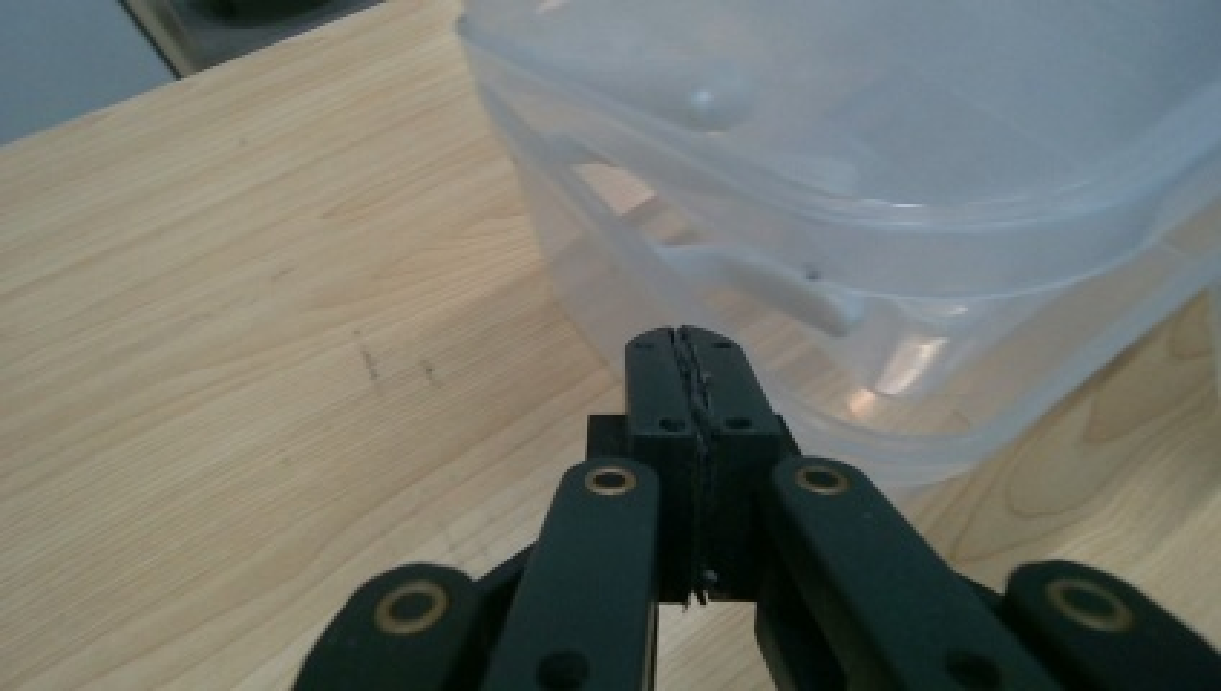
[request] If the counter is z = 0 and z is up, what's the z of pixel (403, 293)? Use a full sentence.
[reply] Relative to the counter, the height of pixel (403, 293) is 0.0 centimeters.
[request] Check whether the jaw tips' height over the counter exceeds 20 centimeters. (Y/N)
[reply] N
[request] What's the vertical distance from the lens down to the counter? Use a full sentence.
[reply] The camera is 21.7 centimeters above the counter.
